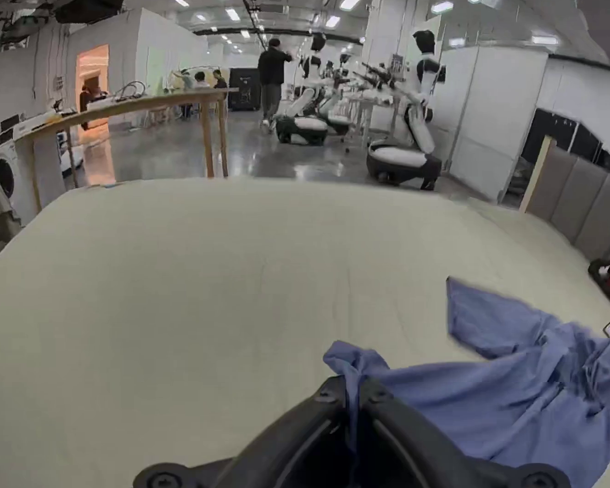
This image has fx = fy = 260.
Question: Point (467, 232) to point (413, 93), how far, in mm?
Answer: ~1749 mm

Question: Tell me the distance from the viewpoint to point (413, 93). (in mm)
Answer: ~1819 mm

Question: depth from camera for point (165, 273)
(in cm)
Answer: ~41.9 cm

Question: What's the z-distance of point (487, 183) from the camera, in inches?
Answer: ~92.5 in

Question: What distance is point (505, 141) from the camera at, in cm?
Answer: ~201.9 cm

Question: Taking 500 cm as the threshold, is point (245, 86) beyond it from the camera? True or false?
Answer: true

